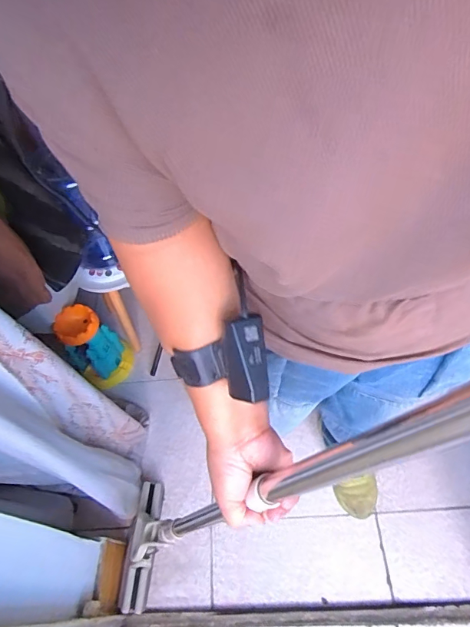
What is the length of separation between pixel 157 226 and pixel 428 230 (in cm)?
18.1

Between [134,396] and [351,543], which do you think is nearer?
[351,543]

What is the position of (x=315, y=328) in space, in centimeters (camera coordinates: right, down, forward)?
(7.5, 1.4, 40.5)

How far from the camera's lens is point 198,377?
14.73 inches

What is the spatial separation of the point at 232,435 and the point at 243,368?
8.6 centimetres

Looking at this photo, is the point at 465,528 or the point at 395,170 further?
the point at 465,528

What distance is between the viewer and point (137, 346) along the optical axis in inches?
52.84

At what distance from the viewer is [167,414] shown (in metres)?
1.225

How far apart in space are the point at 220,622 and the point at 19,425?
0.630m

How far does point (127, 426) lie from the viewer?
1019 mm

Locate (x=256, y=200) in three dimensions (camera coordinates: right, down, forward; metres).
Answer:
(0.011, -0.058, 0.223)

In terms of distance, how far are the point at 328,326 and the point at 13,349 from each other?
0.493 m

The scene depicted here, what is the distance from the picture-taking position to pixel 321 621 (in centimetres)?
93.6

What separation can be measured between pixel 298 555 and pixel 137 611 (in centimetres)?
37.4

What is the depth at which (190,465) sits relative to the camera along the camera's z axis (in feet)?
3.749

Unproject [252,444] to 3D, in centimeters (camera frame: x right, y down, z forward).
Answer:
(1.6, 12.2, 40.4)

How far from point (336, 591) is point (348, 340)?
0.817 meters

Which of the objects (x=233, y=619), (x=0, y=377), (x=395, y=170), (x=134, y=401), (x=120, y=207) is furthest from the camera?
(x=134, y=401)

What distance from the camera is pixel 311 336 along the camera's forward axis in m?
0.420

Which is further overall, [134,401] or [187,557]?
[134,401]

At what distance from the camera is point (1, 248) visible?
70.3 centimetres

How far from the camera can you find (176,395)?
126.0 centimetres

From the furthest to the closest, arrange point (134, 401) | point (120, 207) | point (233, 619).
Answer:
point (134, 401)
point (233, 619)
point (120, 207)
